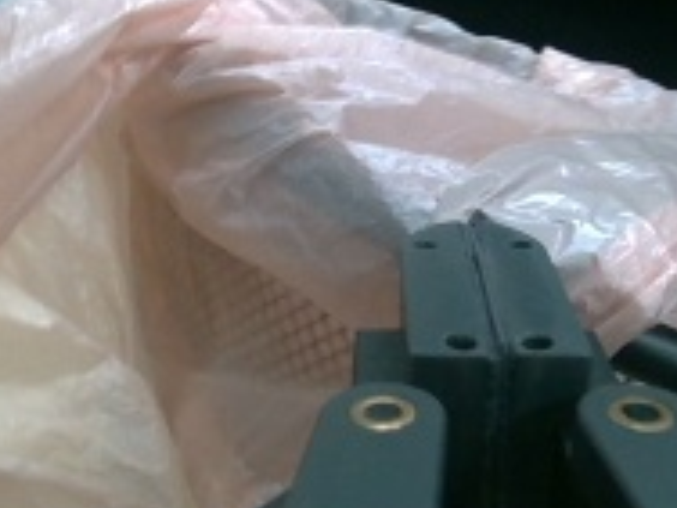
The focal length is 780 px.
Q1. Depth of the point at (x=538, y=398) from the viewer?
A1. roughly 7.9cm

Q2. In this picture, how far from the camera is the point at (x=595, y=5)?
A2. roughly 121.2cm

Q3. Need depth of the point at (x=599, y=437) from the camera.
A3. roughly 6.6cm

